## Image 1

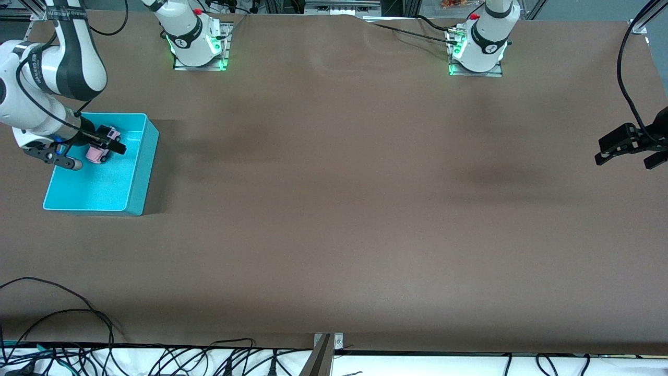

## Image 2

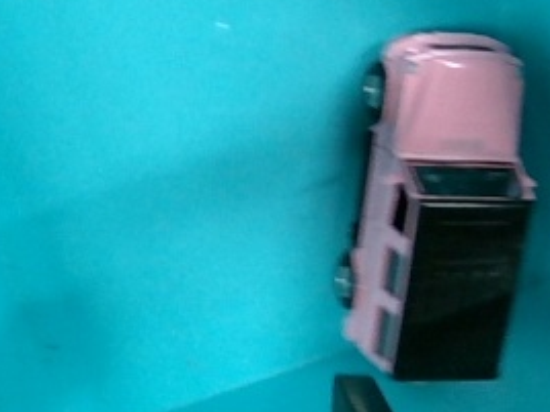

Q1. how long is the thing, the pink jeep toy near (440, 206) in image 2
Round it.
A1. 0.12 m.

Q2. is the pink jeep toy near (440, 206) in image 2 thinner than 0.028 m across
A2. Nope.

